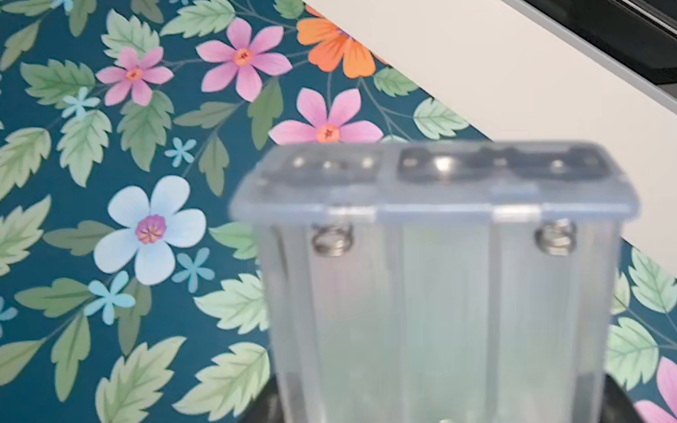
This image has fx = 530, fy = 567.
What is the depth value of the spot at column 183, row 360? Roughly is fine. roughly 465 millimetres
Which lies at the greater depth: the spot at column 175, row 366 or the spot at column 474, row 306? the spot at column 175, row 366
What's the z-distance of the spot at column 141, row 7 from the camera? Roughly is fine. roughly 577 millimetres
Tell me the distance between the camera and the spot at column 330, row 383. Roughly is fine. roughly 84 millimetres
